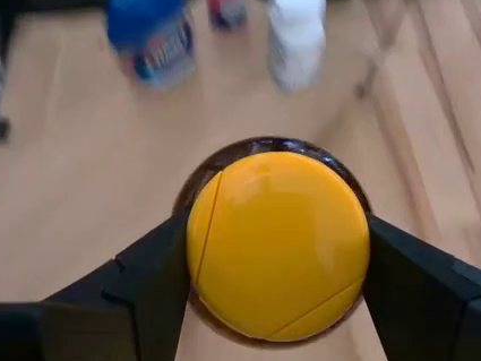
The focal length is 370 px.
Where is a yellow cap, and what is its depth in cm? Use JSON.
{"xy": [278, 247], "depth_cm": 8.8}
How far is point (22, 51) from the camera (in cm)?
42.7
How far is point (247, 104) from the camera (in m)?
0.33
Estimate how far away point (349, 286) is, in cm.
8.8
